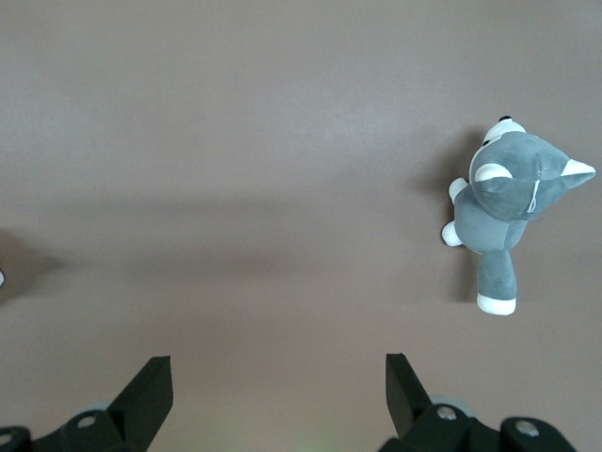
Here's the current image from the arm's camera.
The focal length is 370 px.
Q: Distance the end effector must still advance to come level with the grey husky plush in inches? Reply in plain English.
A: Around 11.4 inches forward.
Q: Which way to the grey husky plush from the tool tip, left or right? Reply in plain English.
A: That's right.
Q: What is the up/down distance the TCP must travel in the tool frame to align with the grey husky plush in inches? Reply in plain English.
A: You need 3.6 inches up.
